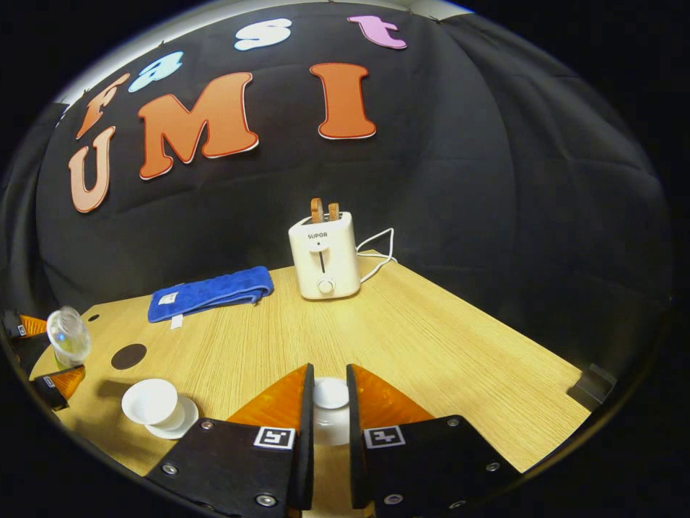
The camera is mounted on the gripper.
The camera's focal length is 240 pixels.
The range from the camera to the pale wood-grain table at <440, 346> is 10.8 in.
The segment joining the cream toaster at <322, 256> and the folded blue towel at <211, 292> has a length of 12.4 in.
The camera depth at the cream toaster at <322, 256> is 16.9 in.
The folded blue towel at <211, 292> lies at roughly 19.6 in from the camera.
The teacup lid at <330, 394> appears at a camera distance of 4.6 in.
The 3D distance between the spot at <179, 368> and the teacup lid at <330, 394> comes to 11.9 in.
